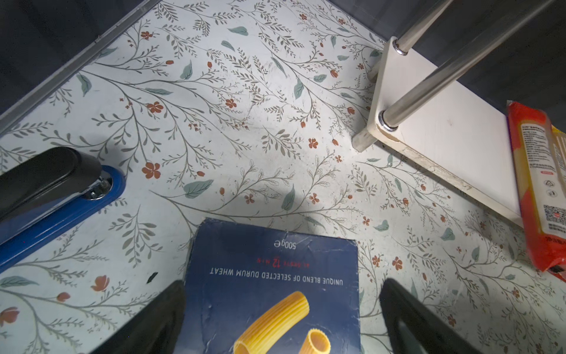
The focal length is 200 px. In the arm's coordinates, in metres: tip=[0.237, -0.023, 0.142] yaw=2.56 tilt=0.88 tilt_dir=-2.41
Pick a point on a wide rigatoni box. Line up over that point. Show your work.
Wide rigatoni box: pixel (272, 283)
Where the gripper would land: (256, 281)
Gap right in the picture ~ 0.012 m
Gap up in the picture ~ -0.002 m
Picture right, in the arm's axes = (cos(yaw), sin(yaw)) = (cos(2.56), sin(2.56)) = (-0.836, 0.549)
Picture up, in the arm's axes = (-sin(yaw), cos(yaw)) = (-0.549, -0.836)
Move = gap right * picture right + gap up * picture up = 0.012 * (-0.836, 0.549) + (-0.002) * (-0.549, -0.836) = (-0.009, 0.008) m
Goal = tip + move = (0.237, -0.023) + (-0.009, 0.008) = (0.228, -0.015) m
Distance to move = sqrt((-0.009)**2 + 0.008**2) = 0.012 m
Lined up already (within 0.02 m)? 0.012 < 0.02, so yes
